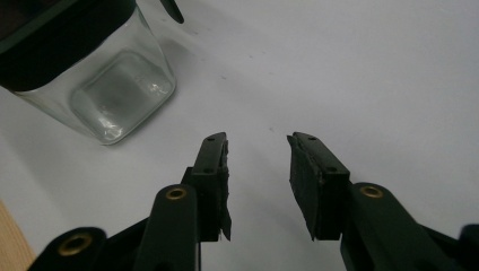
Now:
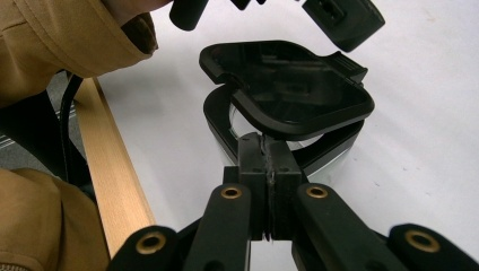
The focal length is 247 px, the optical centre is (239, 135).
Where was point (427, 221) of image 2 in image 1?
[273, 97]
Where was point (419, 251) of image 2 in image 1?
on the gripper
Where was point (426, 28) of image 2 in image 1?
out of view
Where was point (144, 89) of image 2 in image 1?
out of view
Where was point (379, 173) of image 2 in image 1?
[228, 65]
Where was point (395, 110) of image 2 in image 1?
[247, 0]
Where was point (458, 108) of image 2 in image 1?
out of view
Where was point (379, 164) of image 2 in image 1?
[228, 56]
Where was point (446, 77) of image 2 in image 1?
out of view
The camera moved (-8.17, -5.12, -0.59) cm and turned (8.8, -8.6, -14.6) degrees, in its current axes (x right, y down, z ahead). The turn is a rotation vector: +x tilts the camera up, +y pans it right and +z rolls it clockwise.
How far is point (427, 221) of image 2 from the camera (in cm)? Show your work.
Same point in image 1: (273, 97)
Lens distortion: small
Without the rotation = (273, 97) rotated by (-8.8, 8.6, 14.6) degrees = (315, 149)
Shift in x = 315 - 427 = -112 px
Pixels from centre = 315 - 239 = 76 px
Depth = (focal length * move right - pixels from centre * move ahead) / shift = (247 * (-8.17) - 76 * (-0.59)) / (-112) = (-2017.99 - (-44.84)) / (-112) = -1973.15 / (-112) = 17.6 cm
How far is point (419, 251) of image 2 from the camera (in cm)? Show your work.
Same point in image 1: it moves with the camera, so can't triangulate
Estimated depth: about 4.8 cm
